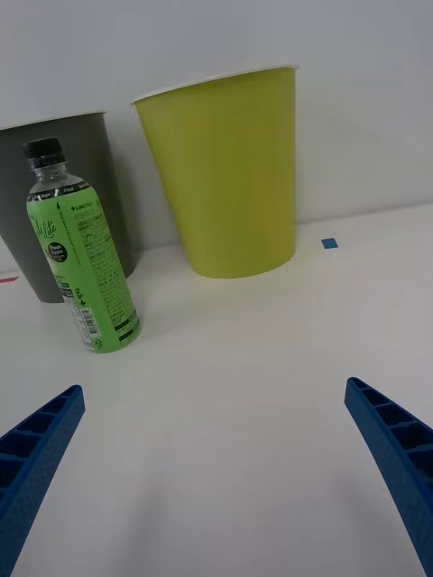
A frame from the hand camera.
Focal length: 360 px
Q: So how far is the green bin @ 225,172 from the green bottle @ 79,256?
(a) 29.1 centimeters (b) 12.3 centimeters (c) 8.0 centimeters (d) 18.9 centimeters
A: d
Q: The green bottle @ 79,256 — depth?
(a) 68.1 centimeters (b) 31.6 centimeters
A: b
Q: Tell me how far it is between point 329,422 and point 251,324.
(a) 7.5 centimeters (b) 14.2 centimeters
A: b
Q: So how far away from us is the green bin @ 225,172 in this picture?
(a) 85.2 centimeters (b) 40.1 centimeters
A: b
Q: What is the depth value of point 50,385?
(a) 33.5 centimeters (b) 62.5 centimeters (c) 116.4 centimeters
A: a
